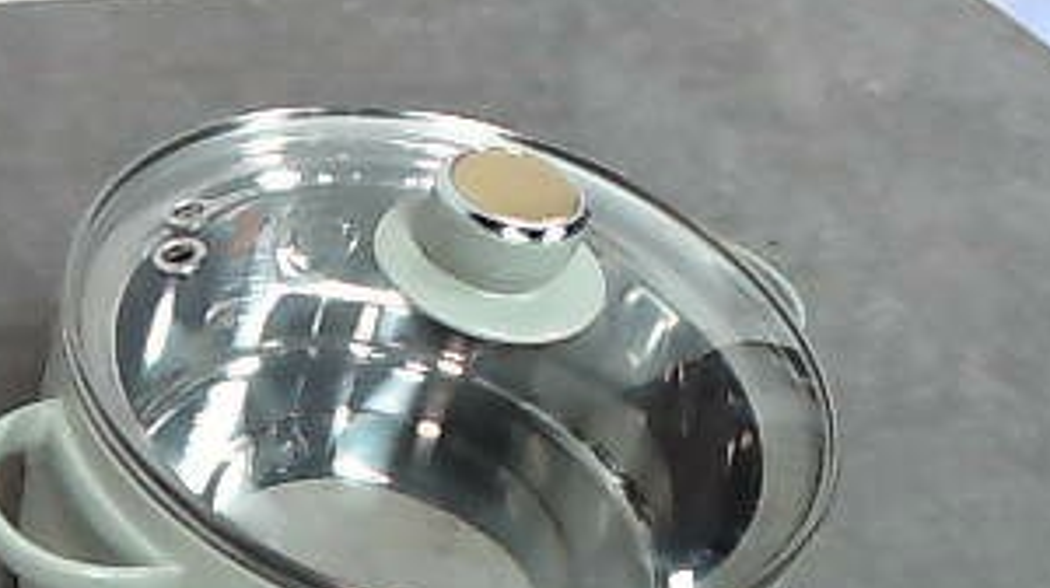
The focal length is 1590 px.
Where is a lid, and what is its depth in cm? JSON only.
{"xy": [603, 453], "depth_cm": 56.0}
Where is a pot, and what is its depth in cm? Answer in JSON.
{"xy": [425, 453], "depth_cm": 59.1}
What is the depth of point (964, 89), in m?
0.98
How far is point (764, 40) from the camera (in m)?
0.98
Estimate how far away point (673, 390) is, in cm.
54.4
